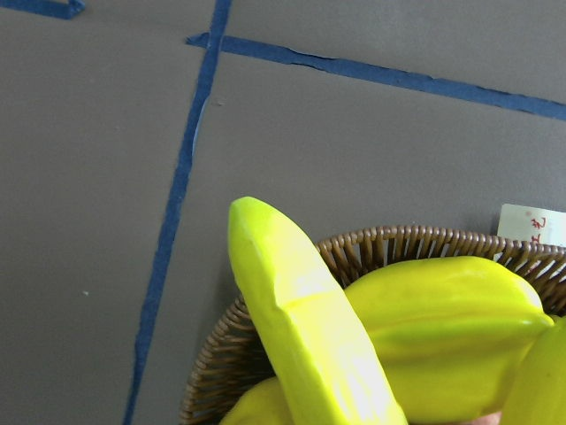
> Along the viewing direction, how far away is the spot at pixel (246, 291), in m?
0.168 m
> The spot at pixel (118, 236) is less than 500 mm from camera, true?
yep
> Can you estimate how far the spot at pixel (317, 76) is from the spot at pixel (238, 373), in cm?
17.7 cm
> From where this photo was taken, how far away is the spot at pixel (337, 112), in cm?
24.8 cm
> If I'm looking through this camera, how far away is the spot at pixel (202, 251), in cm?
25.0 cm
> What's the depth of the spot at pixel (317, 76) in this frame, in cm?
24.9 cm
